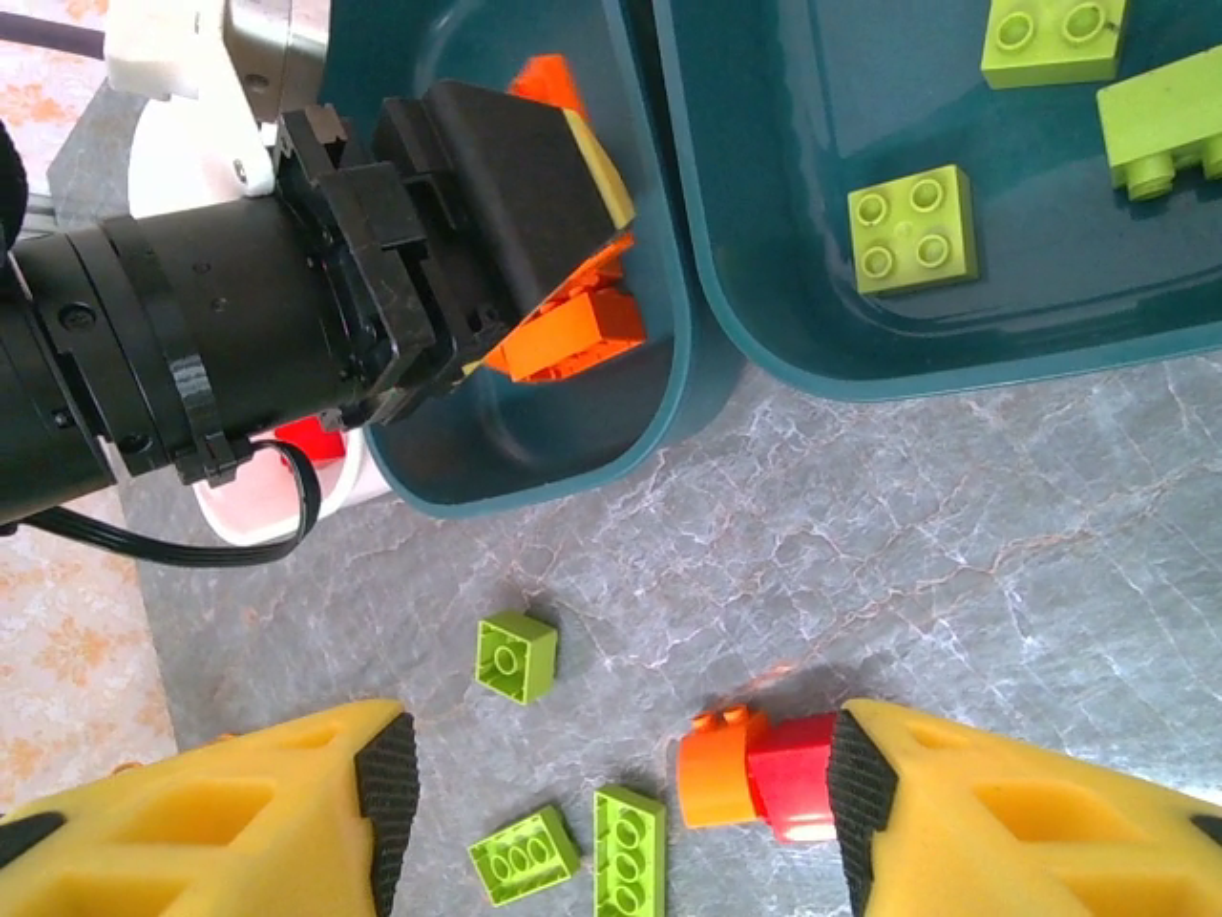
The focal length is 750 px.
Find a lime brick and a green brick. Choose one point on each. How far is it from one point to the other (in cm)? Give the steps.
Lime brick: pixel (1041, 42), depth ≈ 19.7 cm
Green brick: pixel (913, 228), depth ≈ 22.0 cm
Offset across the image ≈ 4.9 cm
Depth offset = 22.0 - 19.7 = 2.3 cm
Straight-line distance = √(offset across the image² + depth offset²) = √(4.9² + 2.3²) = 5.4 cm
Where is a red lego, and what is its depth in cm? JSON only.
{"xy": [787, 765], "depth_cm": 25.1}
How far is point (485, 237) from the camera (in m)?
0.18
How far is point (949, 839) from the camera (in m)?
0.06
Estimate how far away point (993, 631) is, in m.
0.24
